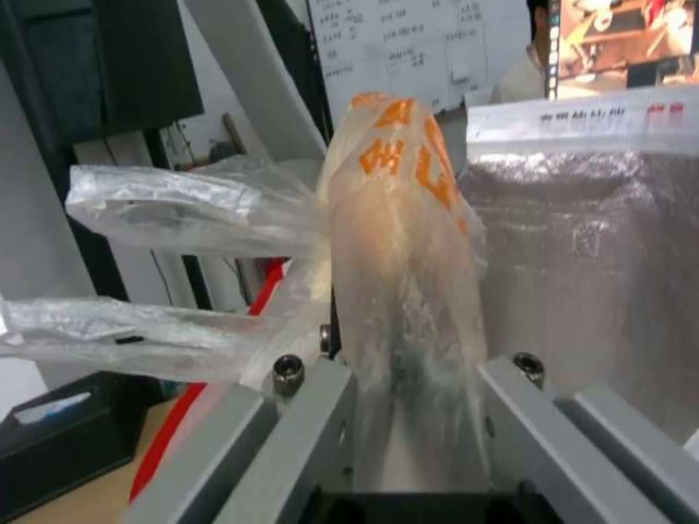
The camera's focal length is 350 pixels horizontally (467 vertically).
Q: Is point (139, 265) farther from the camera than point (216, 140), or is it the other way around?
A: point (216, 140)
Q: Which has the larger depth value, point (250, 75) or point (103, 447)?
A: point (250, 75)
Q: I need to know which of point (246, 30) and point (326, 56) is farther from the camera.
A: point (326, 56)
